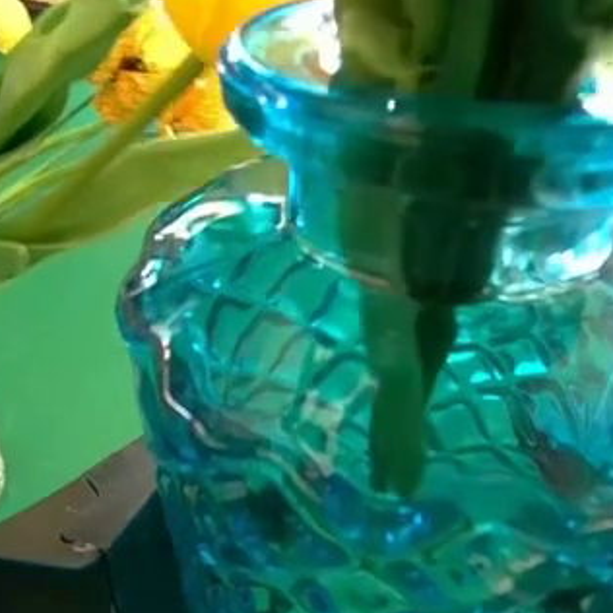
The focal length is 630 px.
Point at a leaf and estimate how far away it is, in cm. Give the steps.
Position in the image: (61, 49)
Opposite edges: (16, 49), (61, 94)
Size in pixels = sqrt((61 - 16)^2 + (94 - 49)^2) = 64 px
Physical size ≈ 1.6 cm
Distance from the camera = focal length * physical size / size in pixels = 630 * 1.6 / 64 = 15.8 cm
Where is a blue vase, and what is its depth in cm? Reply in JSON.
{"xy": [449, 214], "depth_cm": 5.3}
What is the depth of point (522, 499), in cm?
5.7
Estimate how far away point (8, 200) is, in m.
0.155
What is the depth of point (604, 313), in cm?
6.2
